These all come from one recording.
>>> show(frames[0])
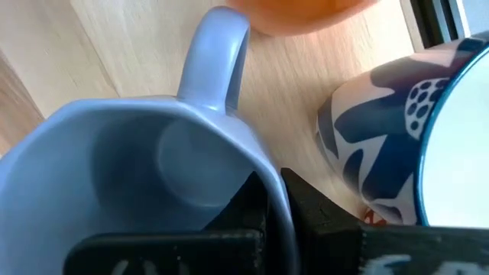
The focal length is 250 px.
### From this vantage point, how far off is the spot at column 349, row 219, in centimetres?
Maybe 6.4 cm.

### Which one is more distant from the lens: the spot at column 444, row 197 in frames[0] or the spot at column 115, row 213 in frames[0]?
That would be the spot at column 115, row 213 in frames[0].

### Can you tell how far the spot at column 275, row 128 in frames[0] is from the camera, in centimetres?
The spot at column 275, row 128 in frames[0] sits about 17.1 cm away.

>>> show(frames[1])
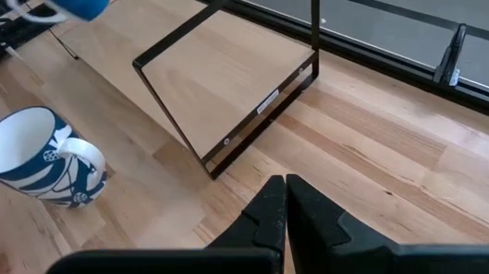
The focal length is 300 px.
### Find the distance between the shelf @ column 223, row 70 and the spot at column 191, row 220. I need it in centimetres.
Roughly 18.8 cm.

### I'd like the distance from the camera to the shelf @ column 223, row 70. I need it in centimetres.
Estimated at 38.8 cm.

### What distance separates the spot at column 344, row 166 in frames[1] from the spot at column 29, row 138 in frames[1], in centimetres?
Somewhere around 34.3 cm.

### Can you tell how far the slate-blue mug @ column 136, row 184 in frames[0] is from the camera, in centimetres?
12.5 cm or so.

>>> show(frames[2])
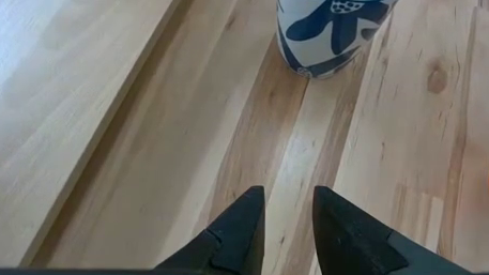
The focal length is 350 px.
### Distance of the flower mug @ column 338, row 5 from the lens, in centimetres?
Estimated at 20.4 cm.

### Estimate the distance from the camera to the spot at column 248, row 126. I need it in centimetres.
The camera is 28.1 cm from the spot at column 248, row 126.

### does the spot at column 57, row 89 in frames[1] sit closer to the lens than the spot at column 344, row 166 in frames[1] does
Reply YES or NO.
NO

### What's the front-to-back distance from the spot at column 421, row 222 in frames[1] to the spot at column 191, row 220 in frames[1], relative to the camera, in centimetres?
Roughly 5.3 cm farther from the camera.

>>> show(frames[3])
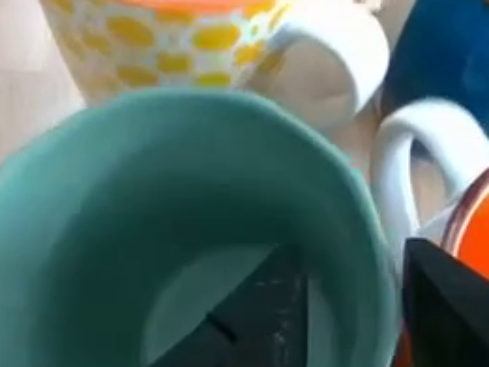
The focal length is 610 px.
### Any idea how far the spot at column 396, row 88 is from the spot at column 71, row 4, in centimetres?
It's about 11.6 cm.

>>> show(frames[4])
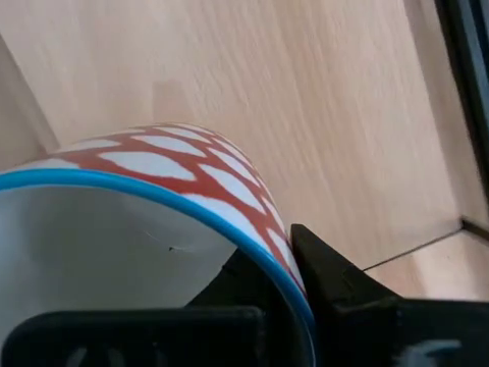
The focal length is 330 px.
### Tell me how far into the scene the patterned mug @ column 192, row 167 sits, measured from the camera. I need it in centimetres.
About 8.0 cm.

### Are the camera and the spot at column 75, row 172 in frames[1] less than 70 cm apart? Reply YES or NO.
YES

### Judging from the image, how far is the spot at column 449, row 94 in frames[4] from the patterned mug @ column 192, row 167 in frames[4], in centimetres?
Around 22.0 cm, point to point.

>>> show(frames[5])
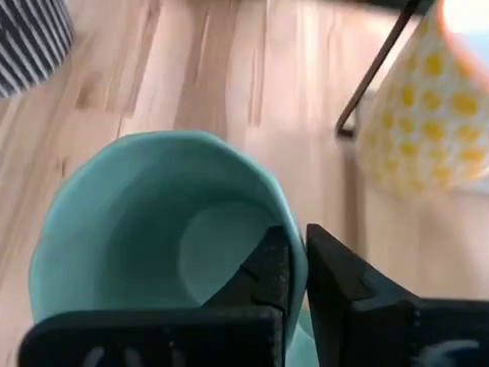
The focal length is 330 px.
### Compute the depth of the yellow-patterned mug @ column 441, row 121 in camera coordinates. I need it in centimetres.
That's 13.9 cm.

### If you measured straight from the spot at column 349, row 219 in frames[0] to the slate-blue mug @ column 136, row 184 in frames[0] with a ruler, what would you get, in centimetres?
The distance is about 10.3 cm.

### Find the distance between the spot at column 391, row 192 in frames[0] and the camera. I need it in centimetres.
About 7.9 cm from the camera.

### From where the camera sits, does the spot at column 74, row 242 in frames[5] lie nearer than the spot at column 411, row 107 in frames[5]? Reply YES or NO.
YES

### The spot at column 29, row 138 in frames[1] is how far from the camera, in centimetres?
Approximately 32.8 cm.

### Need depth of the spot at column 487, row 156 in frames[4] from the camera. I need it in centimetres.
The depth is 23.1 cm.

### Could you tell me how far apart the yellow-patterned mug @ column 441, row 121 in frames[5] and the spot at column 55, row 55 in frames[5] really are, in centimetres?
That's roughly 27.2 cm.

